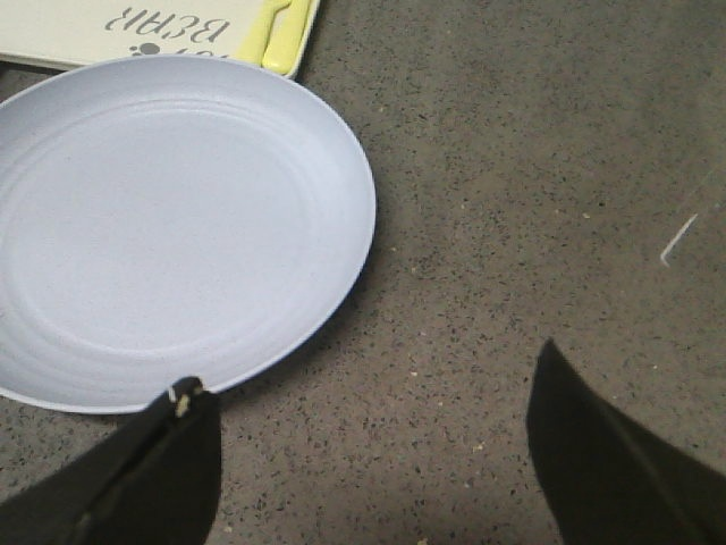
Operator: So how far away from us is the spot at pixel [491, 44] in this picture? (Unit: cm)
Robot: That's 42.2 centimetres.
Operator: What's the range from the camera to the spot at pixel [314, 189]? (Unit: cm)
Robot: Roughly 32.2 centimetres from the viewpoint.
Operator: Which has the lower depth value, the spot at pixel [64, 527] or the spot at pixel [416, 336]?
Robot: The spot at pixel [64, 527], I think.
Operator: How far away from the viewer does the spot at pixel [503, 333] sit? (Unit: cm)
Robot: Approximately 28.7 centimetres.
Operator: The spot at pixel [716, 459] vs the spot at pixel [238, 223]: is the first one farther from the camera? (Y/N)
Robot: N.
